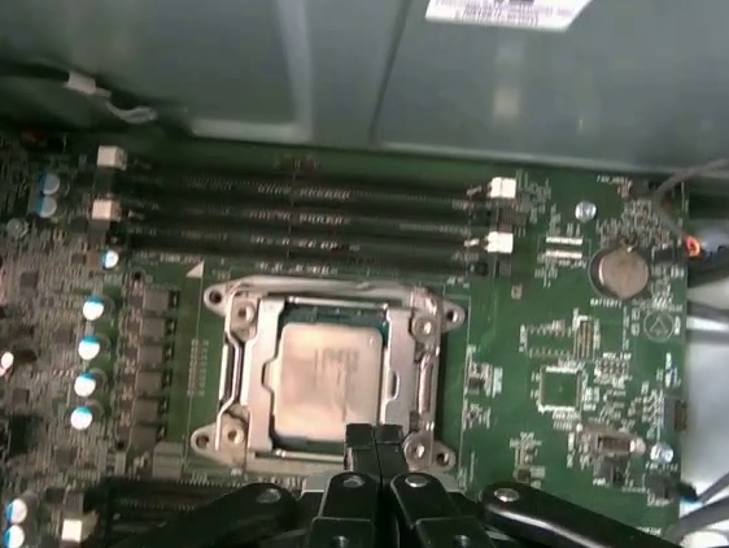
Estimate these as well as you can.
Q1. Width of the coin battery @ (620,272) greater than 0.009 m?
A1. Yep

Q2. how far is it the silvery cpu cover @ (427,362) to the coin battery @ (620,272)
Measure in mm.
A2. 85 mm

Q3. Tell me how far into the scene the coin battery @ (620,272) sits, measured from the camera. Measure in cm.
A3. 20.2 cm

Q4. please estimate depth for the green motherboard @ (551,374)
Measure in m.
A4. 0.204 m

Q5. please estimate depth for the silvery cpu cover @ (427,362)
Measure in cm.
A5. 19.7 cm

